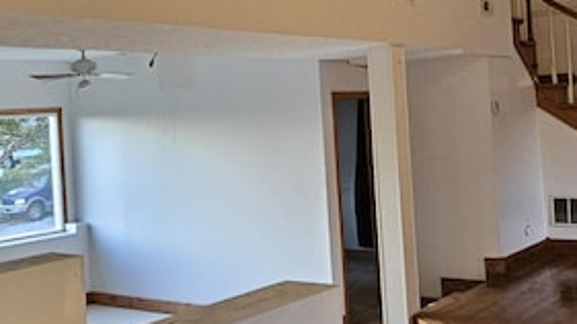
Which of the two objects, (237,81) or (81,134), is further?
(81,134)

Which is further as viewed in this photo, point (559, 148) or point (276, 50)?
point (559, 148)

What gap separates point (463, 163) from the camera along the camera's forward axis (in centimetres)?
720

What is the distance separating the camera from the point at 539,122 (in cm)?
812

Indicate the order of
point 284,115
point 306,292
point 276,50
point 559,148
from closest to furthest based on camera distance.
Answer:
point 306,292
point 276,50
point 284,115
point 559,148

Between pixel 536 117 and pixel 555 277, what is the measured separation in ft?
5.84

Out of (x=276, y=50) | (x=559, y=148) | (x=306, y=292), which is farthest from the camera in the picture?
(x=559, y=148)

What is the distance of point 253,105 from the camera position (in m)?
6.84

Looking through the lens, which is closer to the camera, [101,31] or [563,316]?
[101,31]

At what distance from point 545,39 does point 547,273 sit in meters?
2.74

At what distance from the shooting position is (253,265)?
7003mm

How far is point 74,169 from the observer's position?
831 centimetres

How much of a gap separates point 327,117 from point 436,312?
5.57 feet

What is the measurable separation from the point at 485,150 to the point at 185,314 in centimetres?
471

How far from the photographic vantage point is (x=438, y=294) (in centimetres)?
743

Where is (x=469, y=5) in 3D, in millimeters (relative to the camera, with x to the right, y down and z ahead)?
(1519, -1335, 6800)

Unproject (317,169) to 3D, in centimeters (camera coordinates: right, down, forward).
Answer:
(22, 5, 652)

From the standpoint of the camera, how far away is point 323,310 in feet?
10.8

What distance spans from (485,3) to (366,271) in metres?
3.41

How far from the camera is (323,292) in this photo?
131 inches

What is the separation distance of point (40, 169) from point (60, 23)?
5.07m

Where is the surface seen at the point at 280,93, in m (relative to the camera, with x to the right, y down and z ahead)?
(-0.07, -0.58, 6.66)

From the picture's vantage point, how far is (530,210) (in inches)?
311
